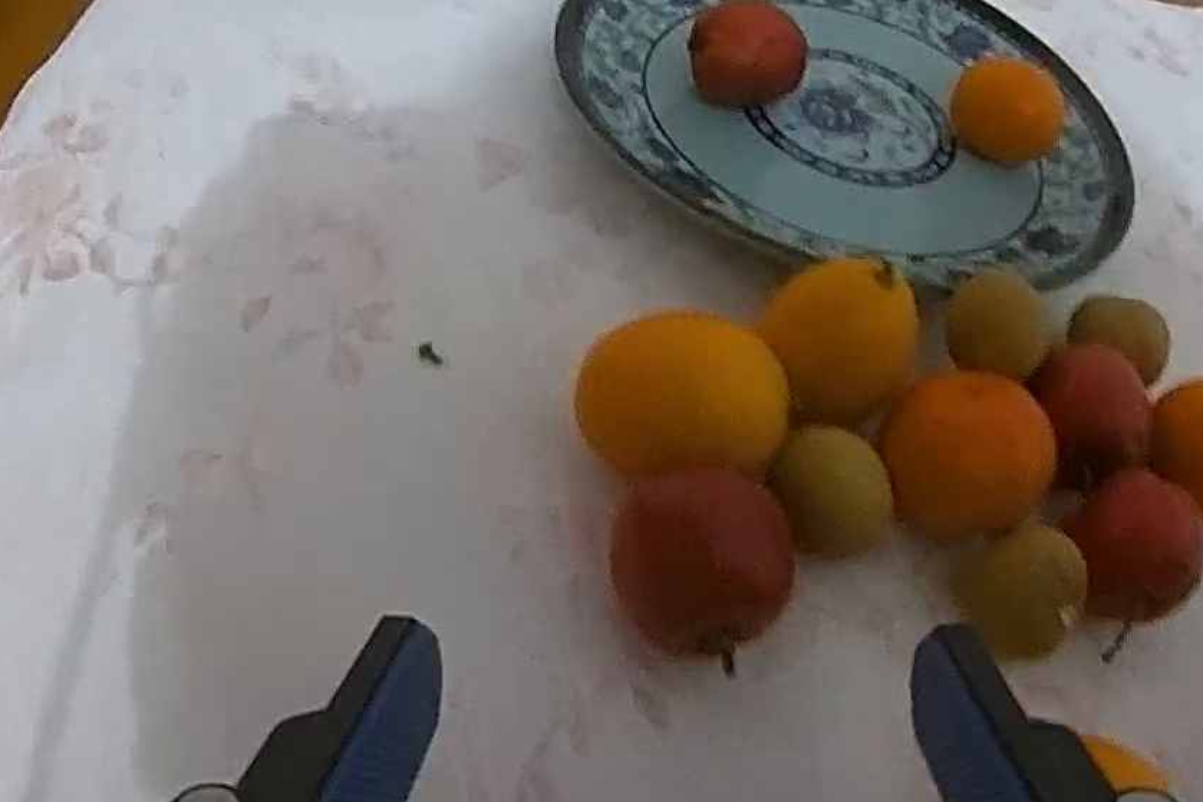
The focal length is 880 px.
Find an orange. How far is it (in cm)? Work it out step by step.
Position in the image: (966, 439)
Endpoints: (959, 371), (978, 532)
Size in pixels = √((978 − 959)² + (532 − 371)²) = 162 px
Real size ≈ 3.1 cm
Distance from the camera = focal length × real size / size in pixels = 880 × 3.1 / 162 = 16.8 cm
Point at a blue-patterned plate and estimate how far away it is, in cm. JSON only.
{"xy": [854, 167], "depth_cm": 23.1}
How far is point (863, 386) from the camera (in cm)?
16.4
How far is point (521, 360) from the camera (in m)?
0.182
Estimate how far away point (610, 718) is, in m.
0.143
